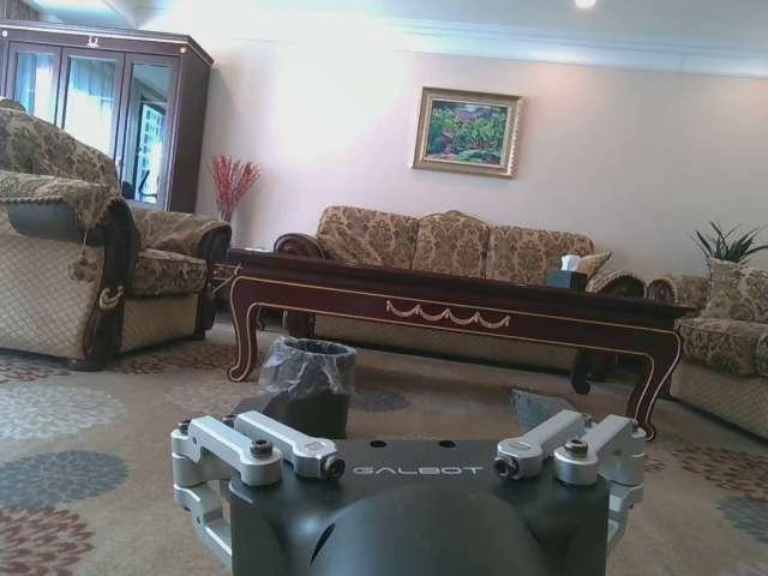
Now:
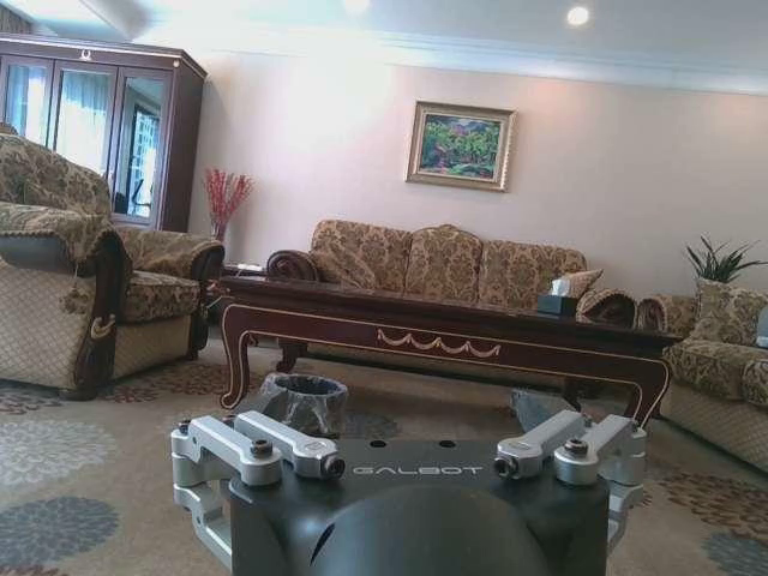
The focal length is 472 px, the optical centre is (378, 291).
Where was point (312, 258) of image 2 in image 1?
[319, 241]
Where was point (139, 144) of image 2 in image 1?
[146, 133]
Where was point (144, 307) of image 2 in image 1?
[152, 281]
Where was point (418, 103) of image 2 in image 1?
[424, 89]
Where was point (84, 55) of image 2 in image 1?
[91, 42]
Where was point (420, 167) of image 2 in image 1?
[427, 153]
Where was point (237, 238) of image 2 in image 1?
[243, 225]
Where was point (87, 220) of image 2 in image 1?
[95, 188]
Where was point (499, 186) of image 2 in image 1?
[506, 172]
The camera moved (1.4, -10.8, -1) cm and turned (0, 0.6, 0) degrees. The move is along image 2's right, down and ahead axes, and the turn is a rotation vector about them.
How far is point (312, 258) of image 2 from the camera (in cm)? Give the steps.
Same point in image 1: (319, 241)
Lens distortion: small
Without the rotation = (319, 241) rotated by (0, -0.6, 0) degrees = (314, 241)
Parallax in y = 241 - 258 = -17 px
Pixels from centre = 241 - 291 = -50 px
Depth = (focal length * move down - pixels from centre * move ahead) / parallax = (472 * (-10.8) - (-50) * (-1)) / (-17) = (-5097.6 - 50) / (-17) = -5147.6 / (-17) = 302.8 cm
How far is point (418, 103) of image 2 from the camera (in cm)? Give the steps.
Same point in image 1: (424, 89)
Lens distortion: small
Without the rotation = (424, 89) rotated by (0, -0.6, 0) degrees = (419, 89)
Parallax in y = 89 - 103 = -14 px
Pixels from centre = 89 - 291 = -202 px
Depth = (focal length * move down - pixels from centre * move ahead) / parallax = (472 * (-10.8) - (-202) * (-1)) / (-14) = (-5097.6 - 202) / (-14) = -5299.6 / (-14) = 378.5 cm
